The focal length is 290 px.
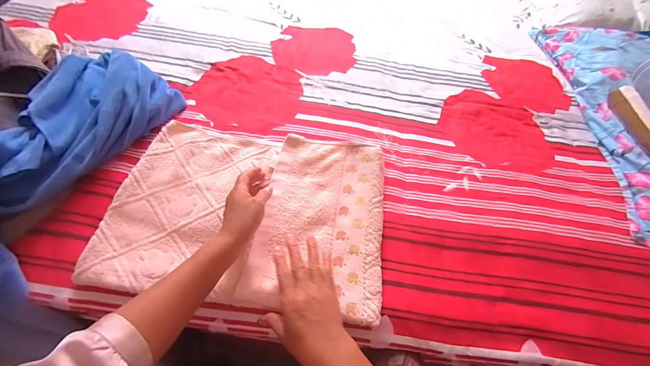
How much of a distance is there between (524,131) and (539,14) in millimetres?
628

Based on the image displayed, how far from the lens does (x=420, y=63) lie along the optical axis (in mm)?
819

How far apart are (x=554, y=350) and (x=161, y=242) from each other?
0.656 metres

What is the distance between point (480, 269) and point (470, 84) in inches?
20.95

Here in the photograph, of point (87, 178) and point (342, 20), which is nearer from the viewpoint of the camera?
point (87, 178)

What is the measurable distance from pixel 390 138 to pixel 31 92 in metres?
0.718

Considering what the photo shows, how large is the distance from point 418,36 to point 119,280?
3.208 feet

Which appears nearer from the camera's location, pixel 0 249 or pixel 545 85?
pixel 0 249

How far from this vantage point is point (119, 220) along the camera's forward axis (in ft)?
1.582

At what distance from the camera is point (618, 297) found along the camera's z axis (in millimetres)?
470

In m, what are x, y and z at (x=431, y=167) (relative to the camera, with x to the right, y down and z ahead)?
(0.231, -0.033, 0.622)

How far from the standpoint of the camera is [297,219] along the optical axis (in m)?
0.496

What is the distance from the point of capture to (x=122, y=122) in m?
0.548

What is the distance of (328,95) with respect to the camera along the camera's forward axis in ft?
2.321

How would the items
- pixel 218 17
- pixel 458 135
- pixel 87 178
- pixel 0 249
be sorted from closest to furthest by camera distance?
pixel 0 249 < pixel 87 178 < pixel 458 135 < pixel 218 17

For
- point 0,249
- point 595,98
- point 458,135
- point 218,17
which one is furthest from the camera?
point 218,17

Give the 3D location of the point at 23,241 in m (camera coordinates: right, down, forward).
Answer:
(-0.496, 0.096, 0.470)

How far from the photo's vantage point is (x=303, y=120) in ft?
2.169

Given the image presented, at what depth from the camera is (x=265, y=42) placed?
0.826 m

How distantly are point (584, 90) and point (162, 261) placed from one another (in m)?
1.090

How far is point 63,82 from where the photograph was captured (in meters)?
0.541

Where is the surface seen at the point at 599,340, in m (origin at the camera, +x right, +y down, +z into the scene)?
(0.433, 0.247, 0.450)

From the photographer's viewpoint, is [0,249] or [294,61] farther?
[294,61]
